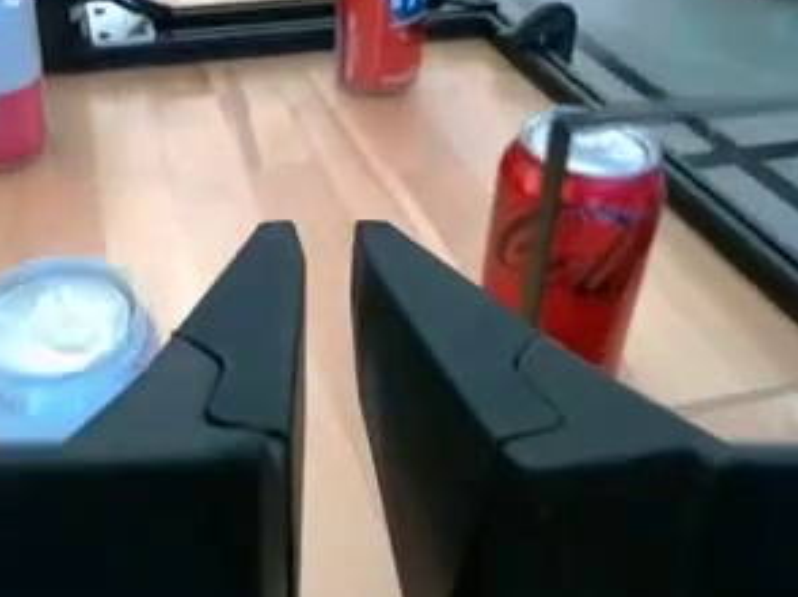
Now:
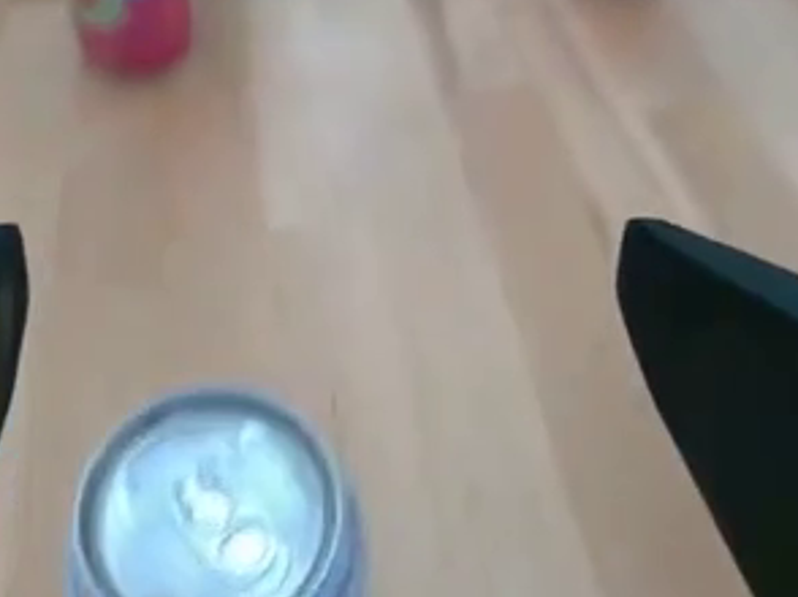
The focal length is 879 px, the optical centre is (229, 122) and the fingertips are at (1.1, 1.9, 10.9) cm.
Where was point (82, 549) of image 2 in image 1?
out of view
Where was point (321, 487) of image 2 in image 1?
[127, 302]
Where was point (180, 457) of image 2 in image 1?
[35, 295]
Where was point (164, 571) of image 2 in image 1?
[23, 348]
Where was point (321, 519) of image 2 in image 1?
[127, 315]
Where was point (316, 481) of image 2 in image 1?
[124, 300]
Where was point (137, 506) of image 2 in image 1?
[5, 320]
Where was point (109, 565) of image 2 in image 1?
out of view
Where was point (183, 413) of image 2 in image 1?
[38, 278]
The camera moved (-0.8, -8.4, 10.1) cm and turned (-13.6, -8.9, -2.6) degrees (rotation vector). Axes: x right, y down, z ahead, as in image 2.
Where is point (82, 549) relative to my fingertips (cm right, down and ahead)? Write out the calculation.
Match in image 1: out of view, so can't triangulate
Depth: about 16.9 cm
Right of the camera = (x - centre x) * depth / focal length = (82 - 229) * 16.9 / 879 = -2.8 cm
Down from the camera = (y - centre y) * depth / focal length = (549 - 122) * 16.9 / 879 = 8.2 cm
Offset = (right, down, depth) - fingertips = (-2.8, 8.2, 16.9) - (1.1, 1.9, 10.9) = (-3.9, 6.3, 6.0) cm
Between the fingers? no
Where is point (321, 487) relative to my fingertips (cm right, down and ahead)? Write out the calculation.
Match in image 1: (127, 302)
Lens distortion: small
Without the rotation = (127, 302) rotated by (13.6, 8.9, 2.6) degrees = (262, 89)
Shift in y = 89 - 487 = -398 px
Pixels from centre = 89 - 122 = -33 px
Depth = (focal length * move down - pixels from centre * move ahead) / shift = (879 * (-8.4) - (-33) * 10.1) / (-398) = (-7383.6 - (-333.3)) / (-398) = -7050.3 / (-398) = 17.7 cm
Right of the camera = (x - centre x) * depth / focal length = (321 - 229) * 17.7 / 879 = 1.9 cm
Down from the camera = (y - centre y) * depth / focal length = (487 - 122) * 17.7 / 879 = 7.3 cm
Offset = (right, down, depth) - fingertips = (1.9, 7.3, 17.7) - (1.1, 1.9, 10.9) = (0.8, 5.4, 6.8) cm
Between the fingers? no
